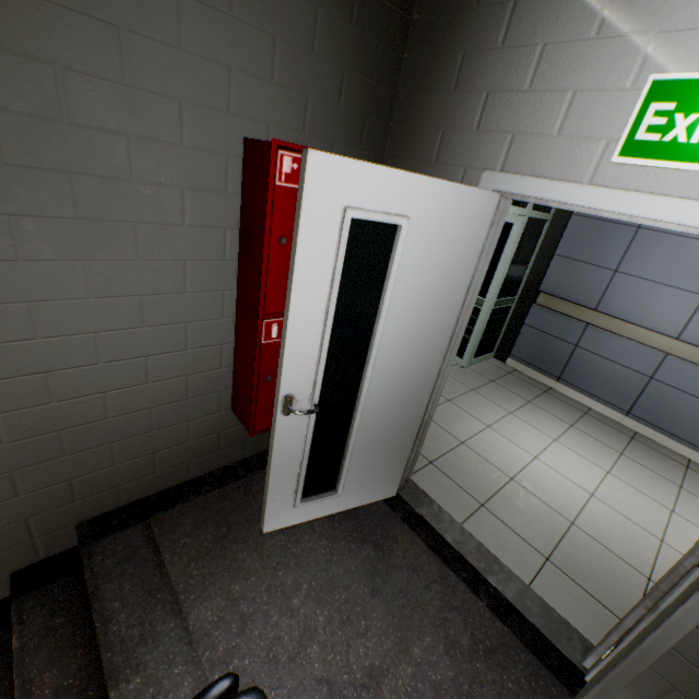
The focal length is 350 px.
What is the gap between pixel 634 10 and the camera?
49.8 inches

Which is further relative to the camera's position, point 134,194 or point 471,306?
point 471,306

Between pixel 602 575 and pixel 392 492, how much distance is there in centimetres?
146

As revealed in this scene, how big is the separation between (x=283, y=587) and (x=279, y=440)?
815mm

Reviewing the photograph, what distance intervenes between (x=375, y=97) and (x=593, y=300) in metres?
3.70

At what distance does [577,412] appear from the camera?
4.25 m

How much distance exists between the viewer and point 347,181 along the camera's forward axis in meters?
1.33

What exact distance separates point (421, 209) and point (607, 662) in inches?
89.9

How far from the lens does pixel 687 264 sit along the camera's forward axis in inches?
141

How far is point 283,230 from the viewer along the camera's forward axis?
5.49ft

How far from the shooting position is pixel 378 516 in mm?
2408

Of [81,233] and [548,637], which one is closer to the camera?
[81,233]

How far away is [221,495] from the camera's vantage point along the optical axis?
2.32 meters

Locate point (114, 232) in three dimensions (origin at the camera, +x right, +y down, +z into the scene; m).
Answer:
(-1.00, -0.50, 1.48)

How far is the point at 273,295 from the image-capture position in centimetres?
180

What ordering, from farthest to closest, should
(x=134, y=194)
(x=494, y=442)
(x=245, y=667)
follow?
(x=494, y=442) > (x=245, y=667) > (x=134, y=194)

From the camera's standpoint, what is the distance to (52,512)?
6.13ft

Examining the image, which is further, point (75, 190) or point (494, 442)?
point (494, 442)

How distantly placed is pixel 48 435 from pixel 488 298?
14.0 feet

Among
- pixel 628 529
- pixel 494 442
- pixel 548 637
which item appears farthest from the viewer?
pixel 494 442

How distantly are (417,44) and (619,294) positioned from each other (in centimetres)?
362

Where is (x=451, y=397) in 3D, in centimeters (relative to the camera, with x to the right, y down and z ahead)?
(117, 55, 402)

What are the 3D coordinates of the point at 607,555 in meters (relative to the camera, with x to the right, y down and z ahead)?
(1.83, 1.46, 2.48)
